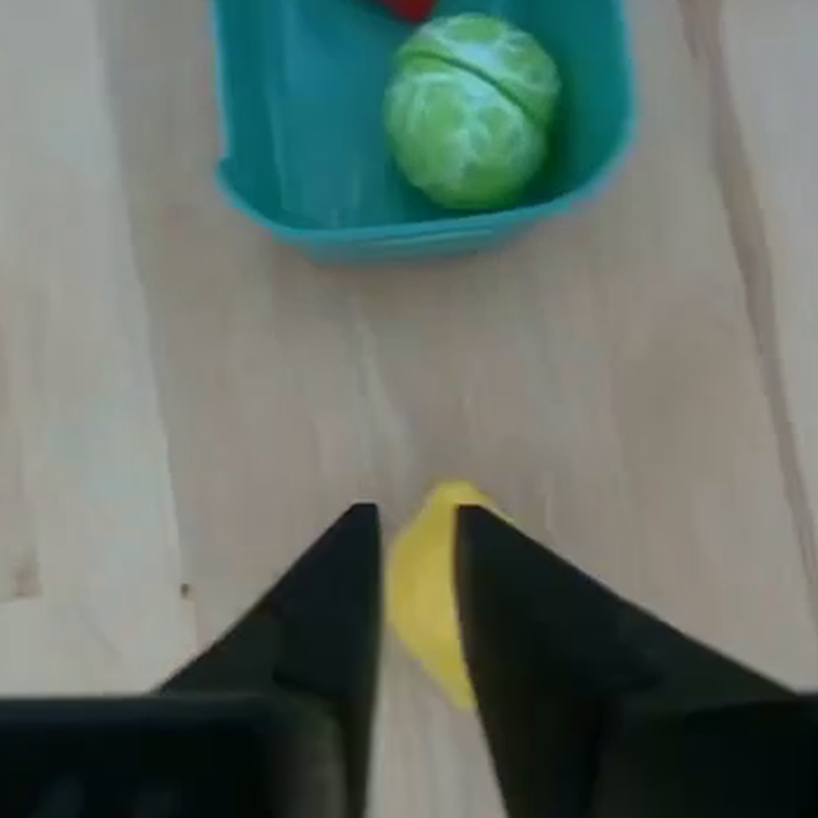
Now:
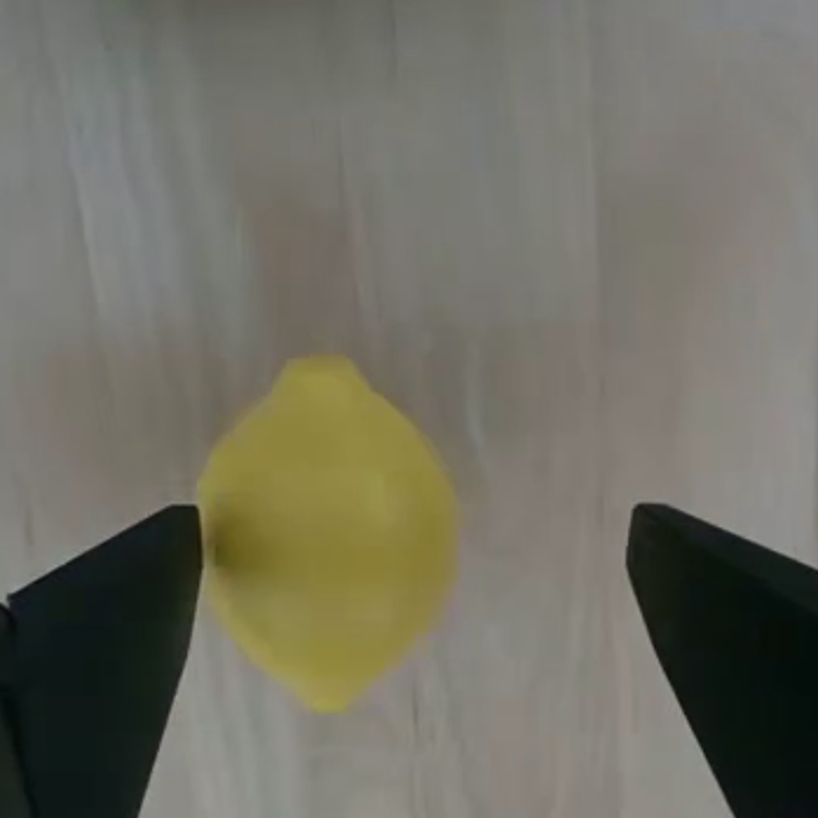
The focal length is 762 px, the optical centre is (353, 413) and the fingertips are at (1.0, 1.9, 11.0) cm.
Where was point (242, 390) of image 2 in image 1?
[407, 510]
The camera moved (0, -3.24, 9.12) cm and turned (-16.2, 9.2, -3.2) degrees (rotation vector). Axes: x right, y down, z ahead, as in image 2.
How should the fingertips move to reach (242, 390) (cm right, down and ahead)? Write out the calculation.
Match in image 1: (407, 510)
Lens distortion: small
With the camera's turn undone = (407, 510) rotated by (16.2, -9.2, 3.2) degrees = (284, 292)
Shift in y = 292 − 390 = -98 px
Pixels from centre = 292 − 413 = -121 px
Depth = (focal length × move down − pixels from centre × move ahead) ÷ shift = (762 × (-3.24) − (-121) × 9.12) ÷ (-98) = (-2468.88 − (-1103.52)) ÷ (-98) = -1365.36 ÷ (-98) = 13.9 cm
Right of the camera = (x − centre x) × depth ÷ focal length = (242 − 353) × 13.9 ÷ 762 = -2.0 cm
Down from the camera = (y − centre y) × depth ÷ focal length = (390 − 413) × 13.9 ÷ 762 = -0.4 cm
Offset = (right, down, depth) − fingertips = (-2.0, -0.4, 13.9) − (1.0, 1.9, 11.0) = (-3.0, -2.3, 2.9) cm
Would the fingertips close on that exact spot? no
